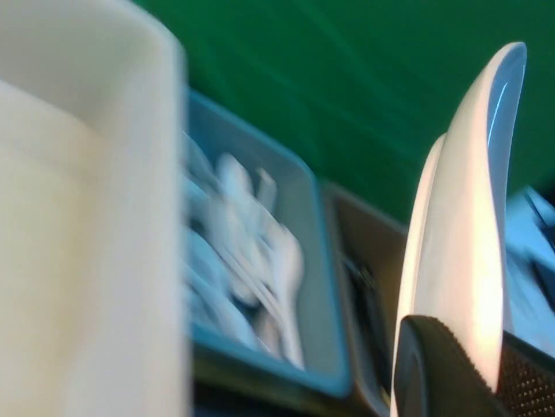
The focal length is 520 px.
Verify: the spot at pixel 66,134 has smaller depth from the camera than the spot at pixel 139,179. Reply YES or NO. NO
Along the viewing direction, how far away is the spot at pixel 241,284? Answer in centimetres. Leave out the unit. 55.1
Between the spot at pixel 484,58 and the spot at pixel 241,284, what's the distance? Answer in centimetres. Leave out the unit. 36.8
Which one's nearer, the spot at pixel 481,30 or the spot at pixel 319,148? spot at pixel 481,30
Camera distance of the spot at pixel 341,102? Answer in centimetres. Leave out the unit. 64.0
distance from the spot at pixel 139,179 to the spot at pixel 66,134? Answer in centimetres. Leave out the unit. 18.1
How far away from the viewer does the spot at pixel 484,58 sit? Answer in centimetres. Leave out the unit. 59.8
